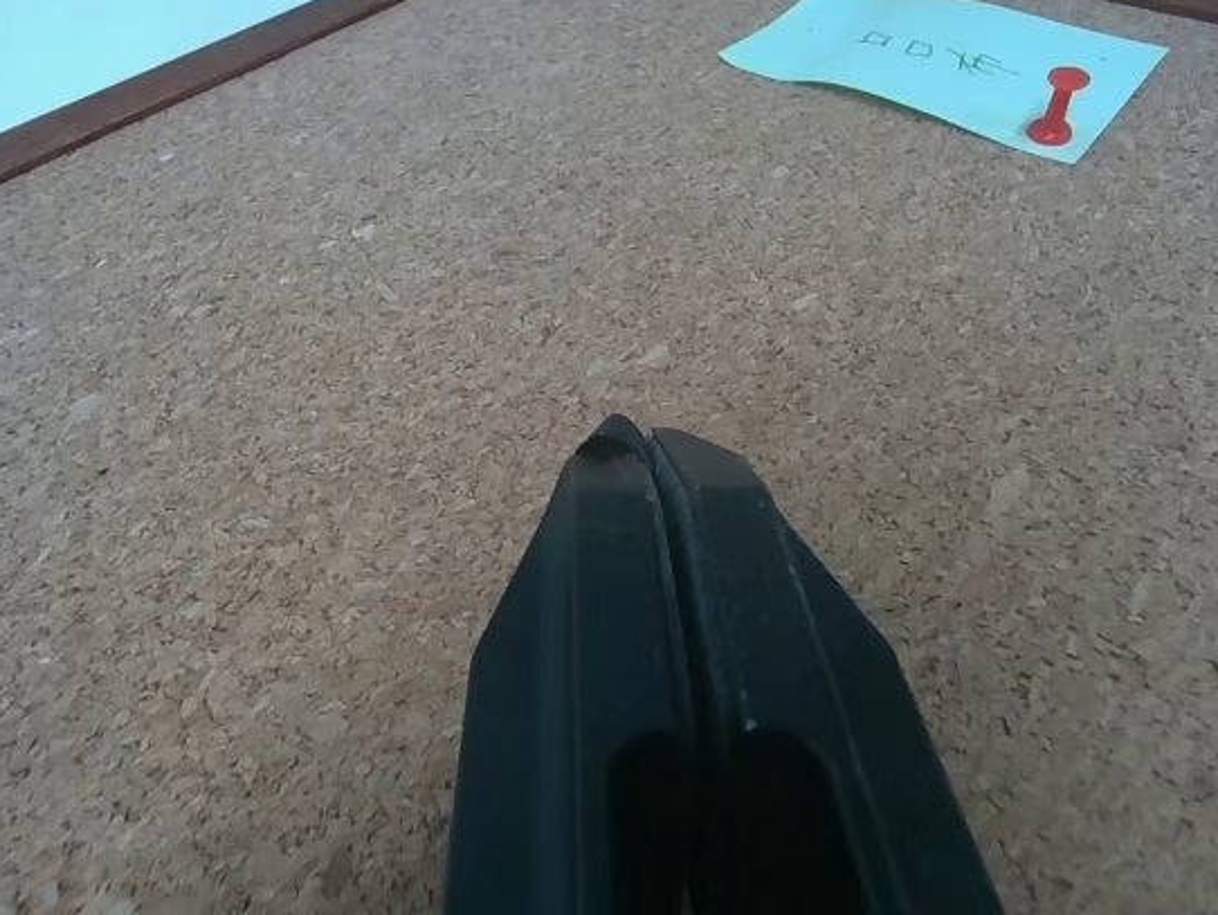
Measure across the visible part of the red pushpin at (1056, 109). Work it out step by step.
True span ≈ 1.5 cm
Edges: (1044, 145), (1071, 66)
Apparent span = √((1071 - 1044)² + (145 - 66)²) = 83 px
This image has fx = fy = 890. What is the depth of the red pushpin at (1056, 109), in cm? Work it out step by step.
Depth = focal length × true span / apparent span = 890 × 1.5 / 83 = 16.1 cm
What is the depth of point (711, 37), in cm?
20.1
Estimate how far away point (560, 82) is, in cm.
19.2
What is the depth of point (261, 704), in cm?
9.7
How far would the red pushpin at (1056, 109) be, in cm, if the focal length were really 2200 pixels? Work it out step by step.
Depth = focal length × true span / apparent span = 2200 × 1.5 / 83 = 39.8 cm
